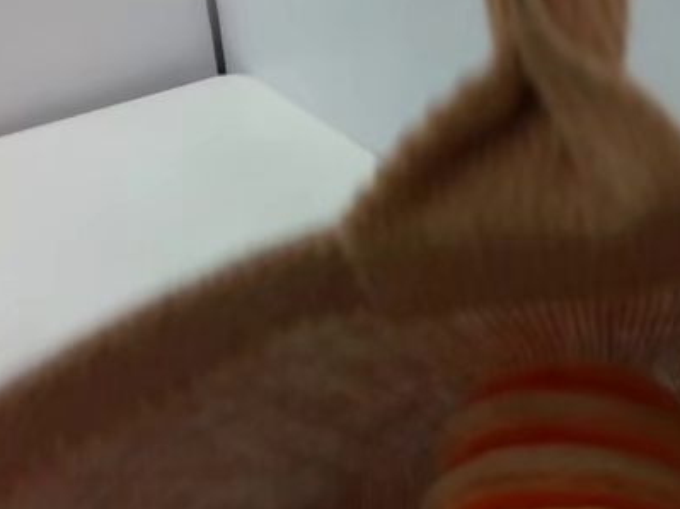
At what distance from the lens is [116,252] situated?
59.9cm

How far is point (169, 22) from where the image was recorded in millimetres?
819

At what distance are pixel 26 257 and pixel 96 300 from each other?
7.7cm

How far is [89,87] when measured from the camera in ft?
2.649

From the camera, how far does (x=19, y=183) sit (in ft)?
2.290

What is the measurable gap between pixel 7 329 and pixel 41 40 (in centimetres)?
30.8

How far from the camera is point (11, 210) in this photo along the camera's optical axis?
66.3 centimetres

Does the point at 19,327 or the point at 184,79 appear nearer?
the point at 19,327

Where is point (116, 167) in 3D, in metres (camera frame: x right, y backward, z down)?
(-0.152, -0.706, -0.060)

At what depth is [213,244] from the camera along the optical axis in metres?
0.597

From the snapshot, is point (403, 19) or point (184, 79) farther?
point (184, 79)

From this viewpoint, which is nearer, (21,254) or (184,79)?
(21,254)

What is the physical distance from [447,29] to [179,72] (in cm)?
33.7

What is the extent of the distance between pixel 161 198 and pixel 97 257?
0.247 feet

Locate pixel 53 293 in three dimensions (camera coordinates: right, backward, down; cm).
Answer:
(-15.5, -56.7, 2.1)

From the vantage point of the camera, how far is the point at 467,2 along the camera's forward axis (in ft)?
1.778

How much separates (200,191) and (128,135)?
120 mm

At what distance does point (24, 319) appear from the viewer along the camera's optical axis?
54.7 centimetres

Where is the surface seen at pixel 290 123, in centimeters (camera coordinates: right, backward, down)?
(-3.6, -74.3, -9.5)

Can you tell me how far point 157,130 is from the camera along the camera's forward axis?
757 millimetres
